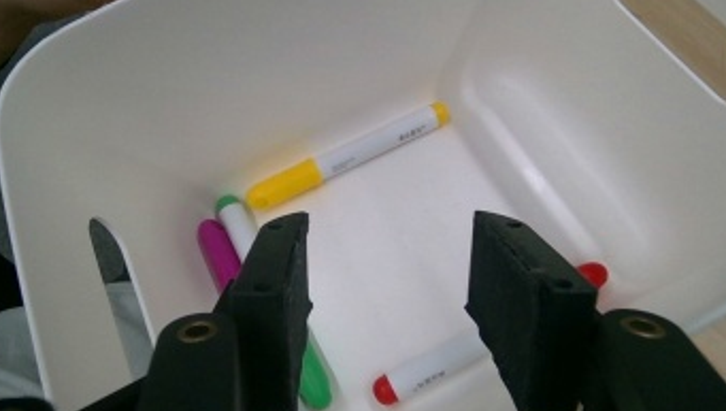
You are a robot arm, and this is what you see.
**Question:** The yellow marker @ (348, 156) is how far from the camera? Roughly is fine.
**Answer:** The yellow marker @ (348, 156) sits 282 millimetres from the camera.

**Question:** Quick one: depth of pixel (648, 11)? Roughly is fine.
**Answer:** Relative to the camera, pixel (648, 11) sits at a depth of 324 millimetres.

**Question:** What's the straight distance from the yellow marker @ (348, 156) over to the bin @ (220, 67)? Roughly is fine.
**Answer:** The segment joining the yellow marker @ (348, 156) and the bin @ (220, 67) has a length of 96 millimetres.

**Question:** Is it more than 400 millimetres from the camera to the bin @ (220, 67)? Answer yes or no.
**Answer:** no

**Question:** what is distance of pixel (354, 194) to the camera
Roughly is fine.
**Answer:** The camera sees pixel (354, 194) at a depth of 277 millimetres.

